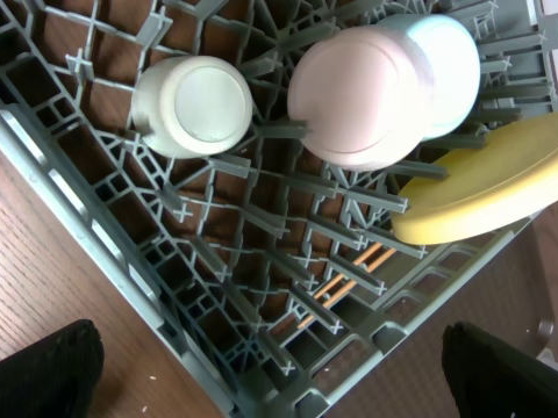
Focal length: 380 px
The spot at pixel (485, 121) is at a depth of 18.1 in.
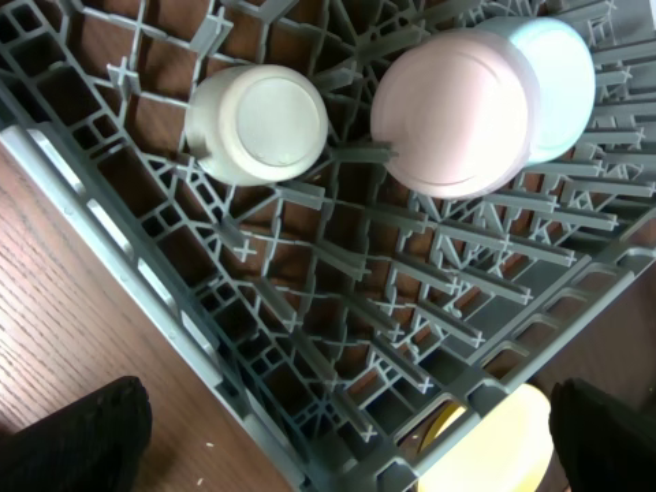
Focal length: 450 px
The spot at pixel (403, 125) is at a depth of 11.4 in.
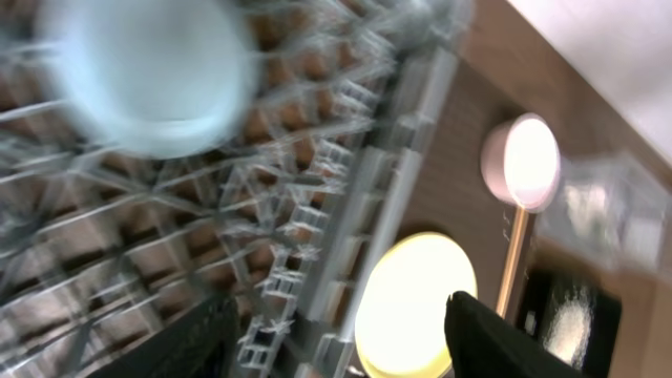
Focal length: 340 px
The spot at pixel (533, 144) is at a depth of 19.2 in.
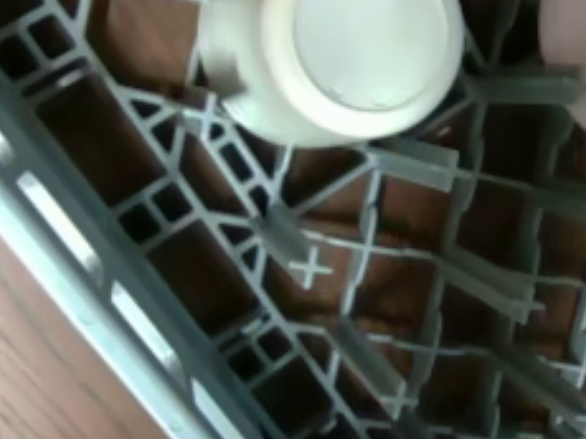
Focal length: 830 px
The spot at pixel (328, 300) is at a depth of 13.7 in.
